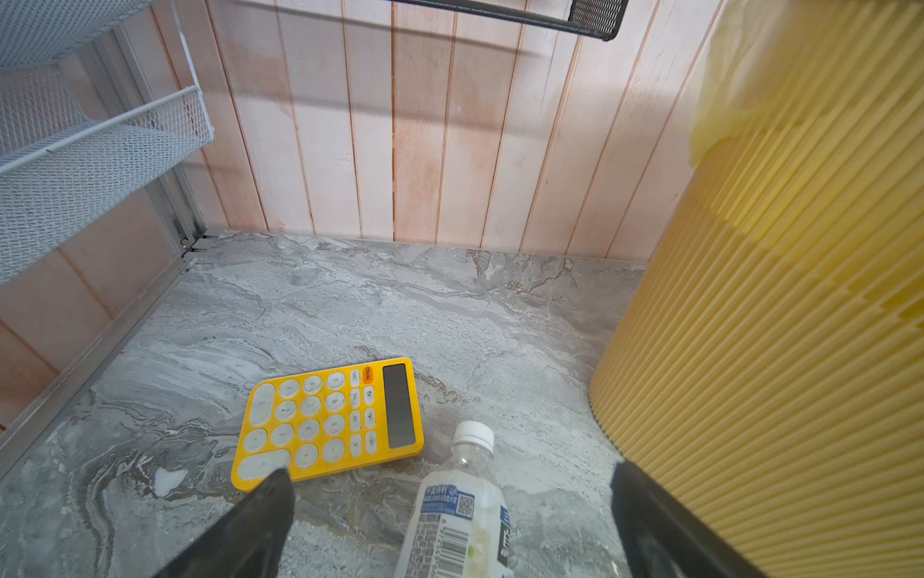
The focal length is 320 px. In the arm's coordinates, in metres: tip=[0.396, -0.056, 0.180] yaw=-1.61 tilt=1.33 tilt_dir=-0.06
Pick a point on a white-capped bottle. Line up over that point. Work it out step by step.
White-capped bottle: pixel (460, 505)
Where the gripper would land: (432, 571)
Error right in the image ≈ 0.015 m
Error up in the image ≈ 0.028 m
Image right, in the arm's axes = (cos(yaw), sin(yaw)) = (cos(-1.61), sin(-1.61)) = (-0.039, -0.999)
Image up, in the arm's axes = (-sin(yaw), cos(yaw)) = (0.999, -0.039)
Move = error right × image right + error up × image up = 0.015 × (-0.039, -0.999) + 0.028 × (0.999, -0.039) = (0.027, -0.016) m
Target = tip + move = (0.396, -0.056) + (0.027, -0.016) = (0.423, -0.072) m
Distance to move = √(0.027² + (-0.016)²) = 0.031 m
Already lined up (within 0.02 m)? 0.031 ≥ 0.02, so no
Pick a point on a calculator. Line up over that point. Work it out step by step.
Calculator: pixel (325, 425)
Where the gripper would land: (432, 571)
Error right in the image ≈ -0.088 m
Error up in the image ≈ 0.092 m
Image right, in the arm's axes = (cos(yaw), sin(yaw)) = (cos(-1.61), sin(-1.61)) = (-0.039, -0.999)
Image up, in the arm's axes = (-sin(yaw), cos(yaw)) = (0.999, -0.039)
Move = error right × image right + error up × image up = -0.088 × (-0.039, -0.999) + 0.092 × (0.999, -0.039) = (0.095, 0.084) m
Target = tip + move = (0.396, -0.056) + (0.095, 0.084) = (0.491, 0.028) m
Distance to move = √(0.095² + 0.084²) = 0.127 m
Already lined up (within 0.02 m)? 0.127 ≥ 0.02, so no
